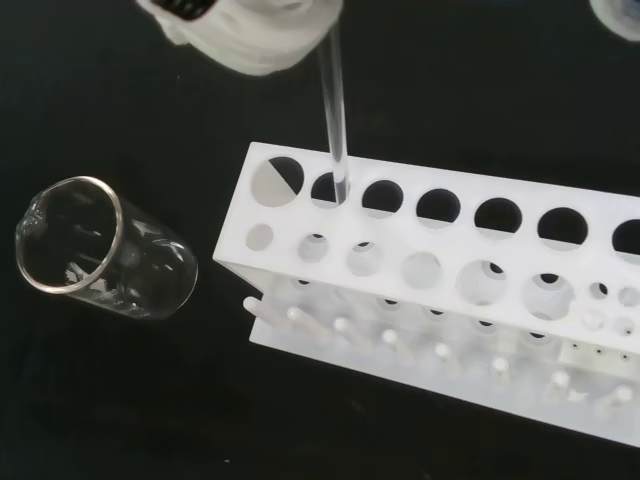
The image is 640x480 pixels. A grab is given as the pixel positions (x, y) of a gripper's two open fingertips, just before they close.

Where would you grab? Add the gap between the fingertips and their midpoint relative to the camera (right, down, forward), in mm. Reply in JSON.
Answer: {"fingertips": [[52, 312], [127, 180]], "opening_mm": 90, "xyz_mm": [-140, 2, 370]}

